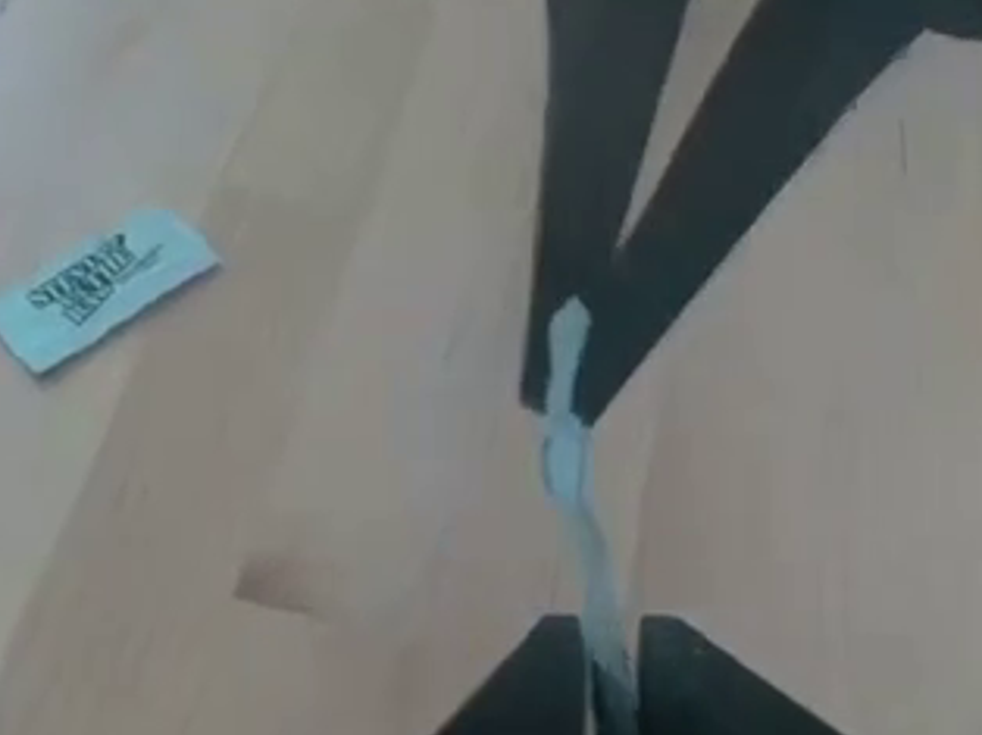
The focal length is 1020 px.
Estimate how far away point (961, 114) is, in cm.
33.8
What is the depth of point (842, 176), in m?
0.321
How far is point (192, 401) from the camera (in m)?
0.267
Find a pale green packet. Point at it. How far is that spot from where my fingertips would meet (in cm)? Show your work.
Where the fingertips would meet: pixel (601, 695), depth ≈ 10.9 cm
Pale green packet: pixel (57, 314), depth ≈ 27.4 cm
Ahead = object depth − fingertip depth = 27.4 − 10.9 = 16.5 cm
Right of the fingertips ≈ -13.1 cm
Down from the fingertips ≈ -7.5 cm
Distance = √(ahead² + right² + down²) = √(16.5² + (-13.1)² + (-7.5)²) = 22.4 cm
